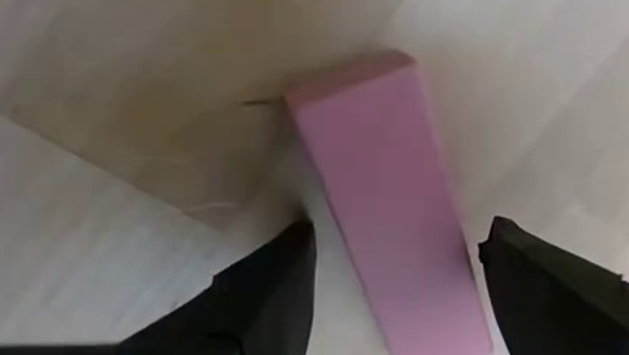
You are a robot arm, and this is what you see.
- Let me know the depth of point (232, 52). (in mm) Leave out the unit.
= 77
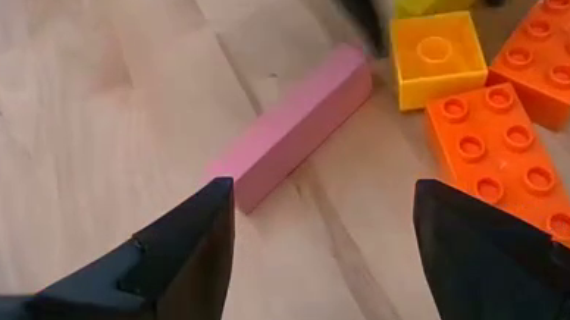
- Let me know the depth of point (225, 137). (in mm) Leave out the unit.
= 207
